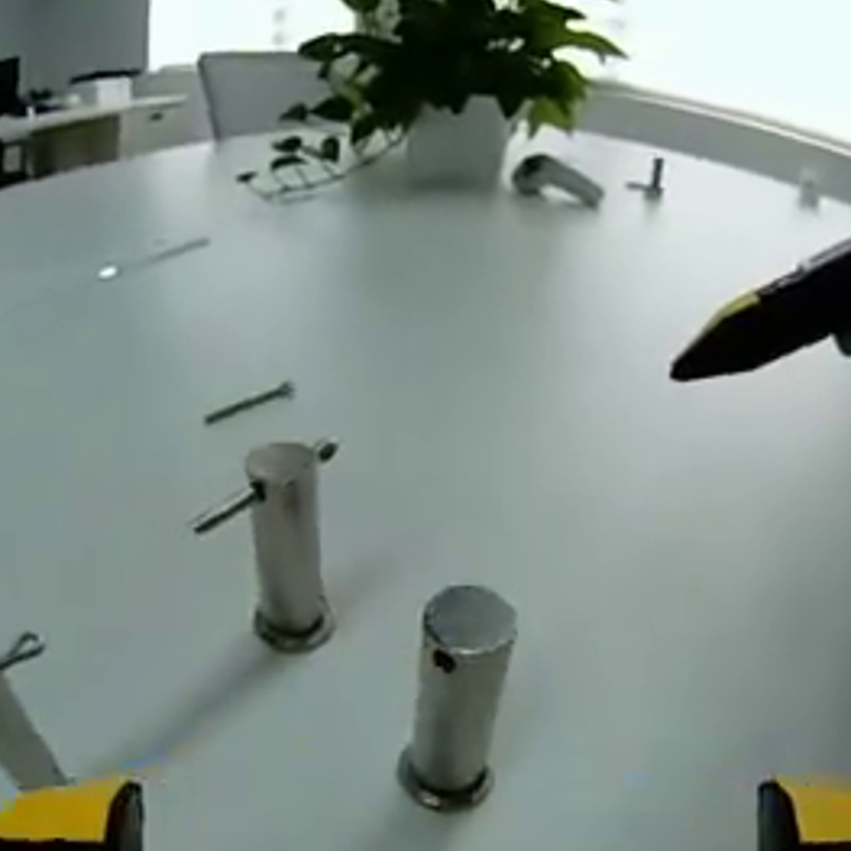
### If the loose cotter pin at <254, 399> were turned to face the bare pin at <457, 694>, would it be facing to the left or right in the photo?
Right

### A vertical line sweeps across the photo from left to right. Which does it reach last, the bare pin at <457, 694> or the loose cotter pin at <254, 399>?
The bare pin

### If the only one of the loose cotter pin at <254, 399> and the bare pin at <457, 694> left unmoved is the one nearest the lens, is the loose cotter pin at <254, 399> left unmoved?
No

